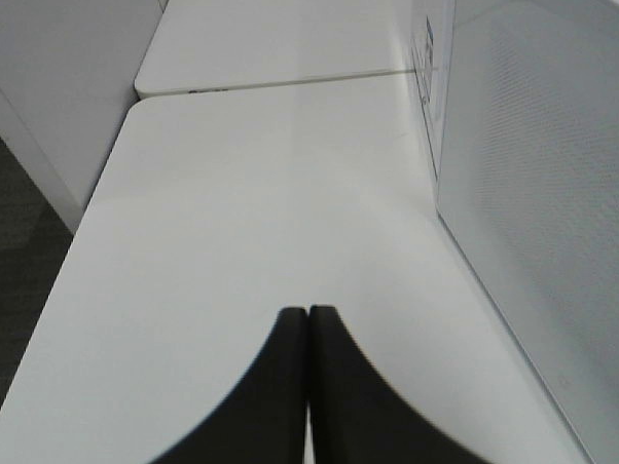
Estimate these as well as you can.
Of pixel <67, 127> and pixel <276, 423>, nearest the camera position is pixel <276, 423>.
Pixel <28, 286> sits 1401 mm from the camera.
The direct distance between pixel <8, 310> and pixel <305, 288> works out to 1237 mm.
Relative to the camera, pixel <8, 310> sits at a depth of 1359 mm.
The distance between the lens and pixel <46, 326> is 430 mm.
